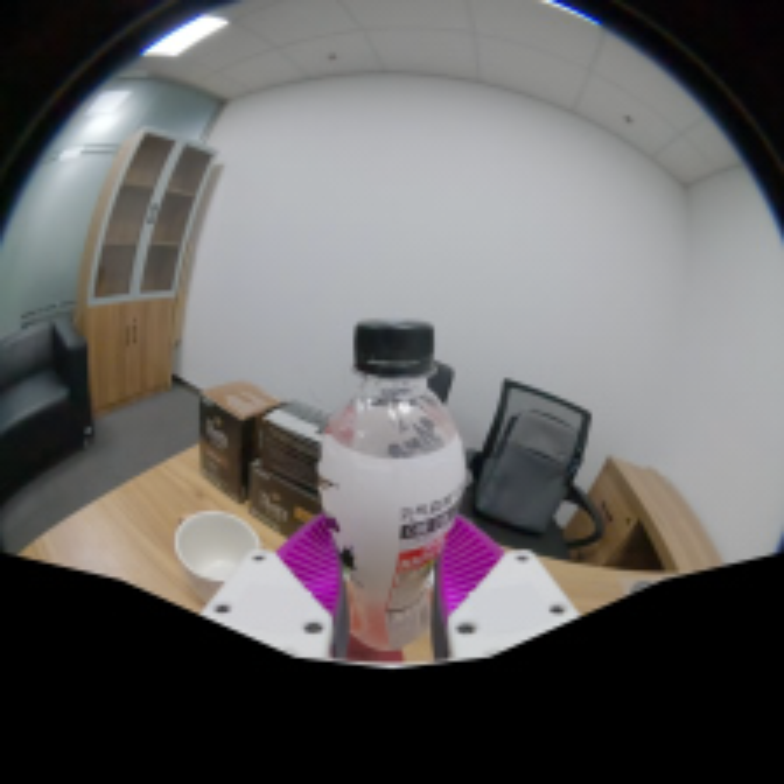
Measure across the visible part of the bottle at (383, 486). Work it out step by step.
Real span ≈ 5.0 cm
Endpoints: (320, 486), (463, 486)
Apparent span = 463 - 320 = 143 px
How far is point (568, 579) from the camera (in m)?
0.389
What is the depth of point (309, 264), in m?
1.576
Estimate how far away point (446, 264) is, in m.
1.408
